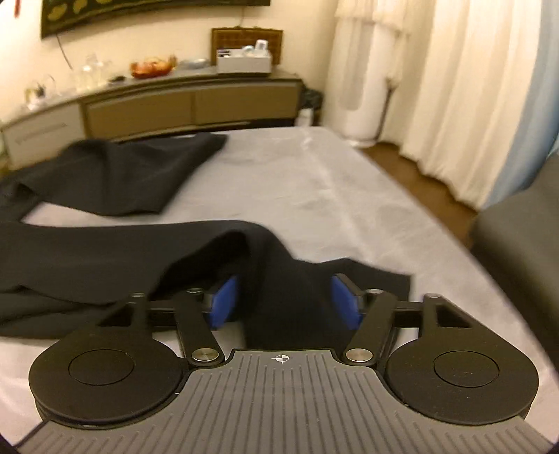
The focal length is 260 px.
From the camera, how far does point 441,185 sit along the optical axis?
1.440 m

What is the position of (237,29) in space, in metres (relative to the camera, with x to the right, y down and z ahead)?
(-0.288, -1.158, 1.202)

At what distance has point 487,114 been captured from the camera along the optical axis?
3.041 feet

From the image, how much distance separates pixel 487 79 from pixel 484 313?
50.25 inches

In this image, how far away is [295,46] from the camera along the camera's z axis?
1.404 metres

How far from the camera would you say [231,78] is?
1150 millimetres

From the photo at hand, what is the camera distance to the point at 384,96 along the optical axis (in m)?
1.420

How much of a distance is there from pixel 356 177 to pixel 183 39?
1451 mm

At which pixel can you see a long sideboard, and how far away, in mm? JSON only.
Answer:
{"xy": [181, 101], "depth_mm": 1110}

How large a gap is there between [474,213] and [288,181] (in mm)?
1414

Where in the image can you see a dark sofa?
(524,251)

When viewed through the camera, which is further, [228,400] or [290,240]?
[290,240]

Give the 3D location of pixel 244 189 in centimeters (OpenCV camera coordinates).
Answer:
(-5.6, -4.8, 34.9)

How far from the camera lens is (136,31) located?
998 millimetres

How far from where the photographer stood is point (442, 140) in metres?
1.271

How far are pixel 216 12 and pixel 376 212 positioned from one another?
1.540 meters

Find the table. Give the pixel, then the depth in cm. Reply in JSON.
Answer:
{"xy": [331, 181], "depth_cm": 38.0}

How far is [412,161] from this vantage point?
1.612 metres

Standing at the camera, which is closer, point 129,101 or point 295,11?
point 129,101

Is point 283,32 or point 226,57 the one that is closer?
point 226,57
